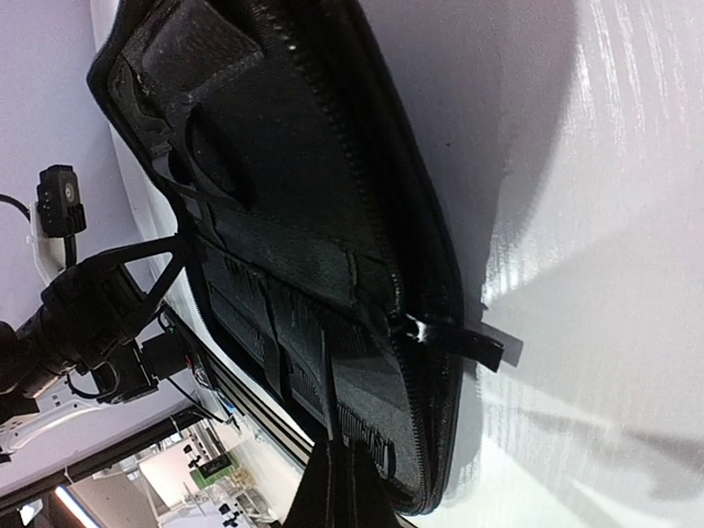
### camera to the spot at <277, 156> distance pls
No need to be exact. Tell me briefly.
Somewhere near 11 centimeters.

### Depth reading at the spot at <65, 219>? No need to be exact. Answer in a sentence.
It's roughly 23 centimeters from the lens.

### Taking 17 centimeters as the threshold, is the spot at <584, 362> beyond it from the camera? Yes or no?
no

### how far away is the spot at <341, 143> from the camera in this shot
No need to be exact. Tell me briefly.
8 centimeters from the camera.

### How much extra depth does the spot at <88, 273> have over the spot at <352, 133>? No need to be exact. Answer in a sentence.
It's 15 centimeters farther away.

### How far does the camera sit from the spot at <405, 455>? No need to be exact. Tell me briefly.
12 centimeters or so.

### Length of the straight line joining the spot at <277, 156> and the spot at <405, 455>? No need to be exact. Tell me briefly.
Looks like 11 centimeters.

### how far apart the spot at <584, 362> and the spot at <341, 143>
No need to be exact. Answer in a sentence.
It comes to 7 centimeters.

